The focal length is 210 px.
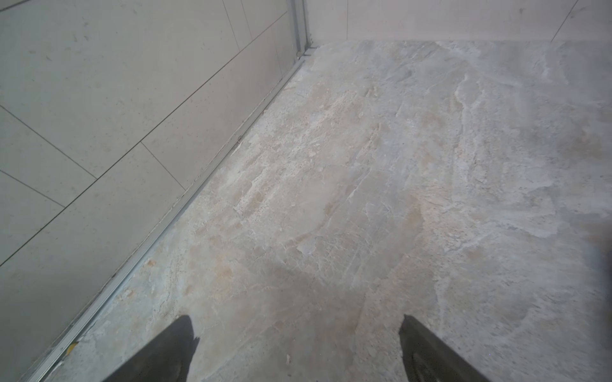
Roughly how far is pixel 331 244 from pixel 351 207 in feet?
0.126

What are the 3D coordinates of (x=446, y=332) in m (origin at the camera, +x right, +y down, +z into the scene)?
(0.095, 0.078, 0.135)

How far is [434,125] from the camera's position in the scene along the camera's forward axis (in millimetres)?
230

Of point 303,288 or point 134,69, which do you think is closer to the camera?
point 303,288

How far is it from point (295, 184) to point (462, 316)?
6.42 inches

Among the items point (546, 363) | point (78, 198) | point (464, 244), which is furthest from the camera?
point (78, 198)

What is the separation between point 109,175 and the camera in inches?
8.56

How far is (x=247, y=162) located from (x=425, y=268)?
0.681 feet

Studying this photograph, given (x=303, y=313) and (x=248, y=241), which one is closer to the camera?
(x=303, y=313)

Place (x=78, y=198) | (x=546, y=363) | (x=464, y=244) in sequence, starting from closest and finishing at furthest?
(x=546, y=363), (x=464, y=244), (x=78, y=198)

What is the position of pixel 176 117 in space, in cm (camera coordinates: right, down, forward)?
(-14.4, -9.3, 25.6)

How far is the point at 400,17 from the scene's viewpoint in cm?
36.0

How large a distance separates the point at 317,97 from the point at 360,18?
204mm

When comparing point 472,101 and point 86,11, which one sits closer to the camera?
point 86,11

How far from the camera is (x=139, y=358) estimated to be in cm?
6.5

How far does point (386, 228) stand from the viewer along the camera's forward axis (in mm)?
179

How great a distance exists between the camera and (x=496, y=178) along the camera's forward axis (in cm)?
18.4

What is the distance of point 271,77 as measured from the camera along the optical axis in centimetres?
36.1

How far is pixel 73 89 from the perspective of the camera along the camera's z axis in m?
0.179

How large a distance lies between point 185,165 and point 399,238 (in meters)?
0.266

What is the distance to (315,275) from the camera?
0.169 metres

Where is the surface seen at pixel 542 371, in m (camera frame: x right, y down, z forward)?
(0.137, 0.089, 0.118)

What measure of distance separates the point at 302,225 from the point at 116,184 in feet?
0.659
